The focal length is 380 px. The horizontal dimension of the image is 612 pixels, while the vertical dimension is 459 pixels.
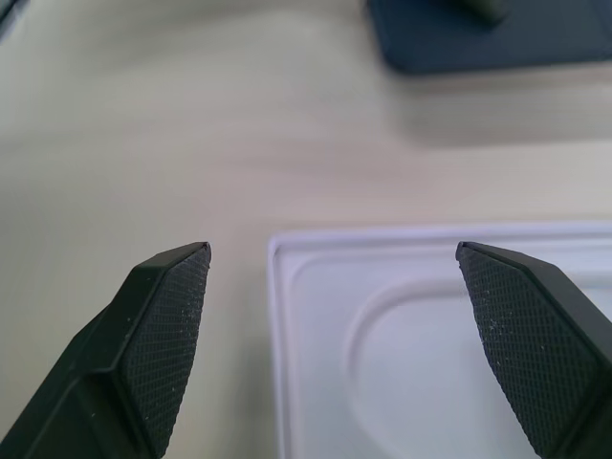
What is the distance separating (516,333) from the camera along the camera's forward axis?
0.074 meters

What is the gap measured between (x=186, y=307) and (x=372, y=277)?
0.267 feet

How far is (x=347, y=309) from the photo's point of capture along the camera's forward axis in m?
0.137

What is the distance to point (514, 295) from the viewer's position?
0.075m

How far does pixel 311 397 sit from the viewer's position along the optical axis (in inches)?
4.70

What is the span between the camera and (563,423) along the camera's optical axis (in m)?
0.061

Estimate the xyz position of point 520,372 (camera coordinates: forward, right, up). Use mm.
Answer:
(72, 42, -28)

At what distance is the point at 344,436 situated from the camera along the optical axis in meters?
0.113

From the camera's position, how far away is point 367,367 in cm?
12.6

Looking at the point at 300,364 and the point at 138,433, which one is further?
the point at 300,364

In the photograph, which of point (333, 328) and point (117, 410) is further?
point (333, 328)

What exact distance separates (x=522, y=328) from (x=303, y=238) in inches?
3.59

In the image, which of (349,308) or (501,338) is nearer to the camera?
(501,338)

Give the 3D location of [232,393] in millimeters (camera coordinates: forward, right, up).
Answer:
(115, -21, -50)

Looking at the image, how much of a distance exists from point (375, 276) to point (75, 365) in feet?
0.357

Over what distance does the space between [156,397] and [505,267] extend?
0.240ft

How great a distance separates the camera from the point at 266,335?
12.8 cm

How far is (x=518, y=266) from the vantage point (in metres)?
0.076

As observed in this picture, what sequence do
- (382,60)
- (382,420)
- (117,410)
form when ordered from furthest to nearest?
(382,60)
(382,420)
(117,410)

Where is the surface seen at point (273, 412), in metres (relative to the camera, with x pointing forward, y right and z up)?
(0.115, -0.009, -0.056)

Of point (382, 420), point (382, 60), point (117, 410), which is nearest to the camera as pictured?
point (117, 410)

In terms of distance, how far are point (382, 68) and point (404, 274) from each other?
135 millimetres

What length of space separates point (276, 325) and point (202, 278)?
0.145 feet
